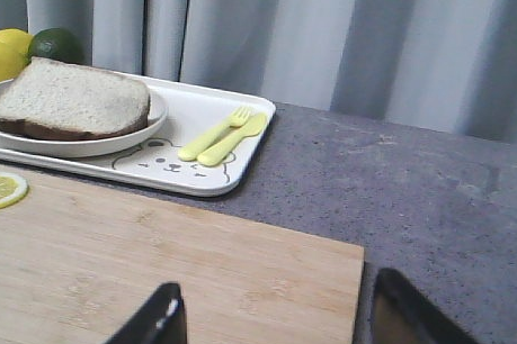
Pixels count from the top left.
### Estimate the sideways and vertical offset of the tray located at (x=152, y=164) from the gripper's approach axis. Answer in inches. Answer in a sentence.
The in-plane displacement from the gripper axis to the tray located at (x=152, y=164) amounts to 4.9in to the left and 4.7in down.

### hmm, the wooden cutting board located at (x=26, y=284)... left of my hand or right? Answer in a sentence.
Relative to the gripper, the wooden cutting board located at (x=26, y=284) is on the left.

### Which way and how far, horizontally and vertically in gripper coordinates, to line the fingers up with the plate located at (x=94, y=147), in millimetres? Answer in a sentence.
The sideways and vertical offset from the gripper's axis to the plate located at (x=94, y=147) is 173mm to the left and 96mm down.

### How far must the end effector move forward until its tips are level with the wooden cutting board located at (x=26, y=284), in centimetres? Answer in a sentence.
The approach-axis offset between the TCP and the wooden cutting board located at (x=26, y=284) is 20.5cm.

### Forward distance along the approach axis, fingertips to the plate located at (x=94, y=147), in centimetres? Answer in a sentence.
The gripper's remaining advance to be level with the plate located at (x=94, y=147) is 39.4cm.

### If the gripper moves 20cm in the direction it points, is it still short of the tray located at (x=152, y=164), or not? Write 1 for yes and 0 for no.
1

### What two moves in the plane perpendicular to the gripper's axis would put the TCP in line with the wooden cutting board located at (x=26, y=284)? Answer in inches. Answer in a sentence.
Aligning the claw with the wooden cutting board located at (x=26, y=284) in the tool frame takes 6.3in to the left and 4.9in down.

